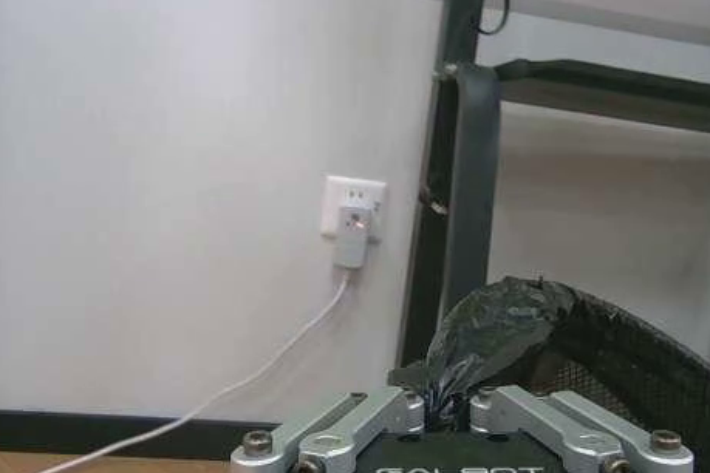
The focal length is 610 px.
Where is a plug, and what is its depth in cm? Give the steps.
Pixel: (353, 220)
Opposite edges: (347, 268), (356, 207)
Size in the image = sqrt((356 - 347)^2 + (268 - 207)^2) = 62 px
Actual size ≈ 8.6 cm
Distance = focal length * actual size / size in the image = 610 * 8.6 / 62 = 84.6 cm
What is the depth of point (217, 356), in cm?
87.7
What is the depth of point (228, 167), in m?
0.832
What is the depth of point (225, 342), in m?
0.875
